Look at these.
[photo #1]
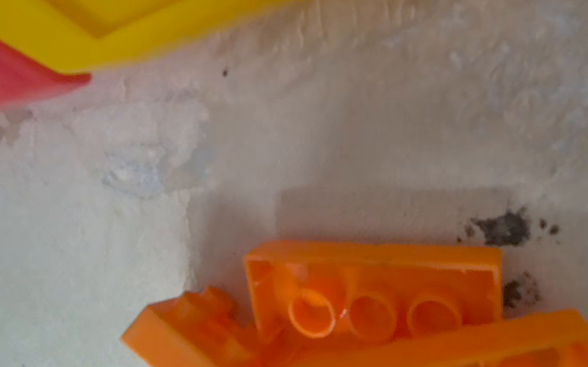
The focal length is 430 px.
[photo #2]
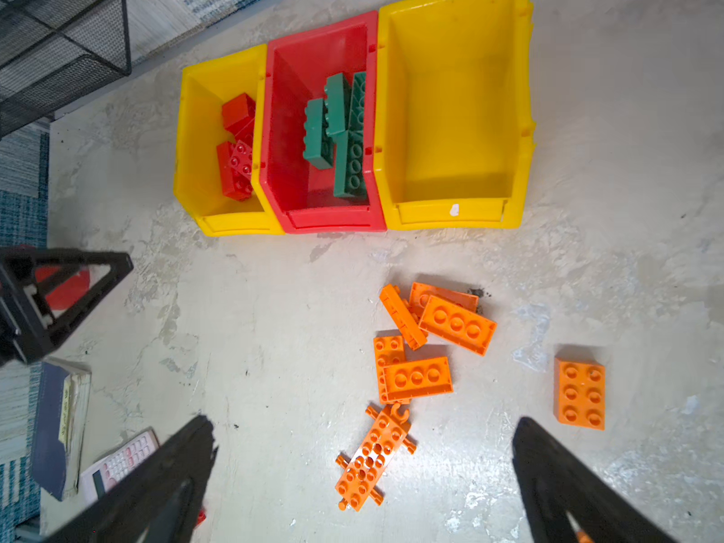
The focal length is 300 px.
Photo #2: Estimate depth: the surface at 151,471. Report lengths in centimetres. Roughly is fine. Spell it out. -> Seven centimetres
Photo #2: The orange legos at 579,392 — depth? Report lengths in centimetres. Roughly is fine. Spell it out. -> Twenty-five centimetres
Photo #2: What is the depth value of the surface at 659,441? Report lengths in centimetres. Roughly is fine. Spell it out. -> Twenty-five centimetres
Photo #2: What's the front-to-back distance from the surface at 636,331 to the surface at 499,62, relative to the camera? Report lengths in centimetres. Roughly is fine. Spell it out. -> Five centimetres
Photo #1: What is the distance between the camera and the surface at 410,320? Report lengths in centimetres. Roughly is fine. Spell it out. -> Ten centimetres
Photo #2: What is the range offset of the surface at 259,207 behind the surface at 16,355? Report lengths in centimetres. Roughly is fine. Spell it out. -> Twenty centimetres
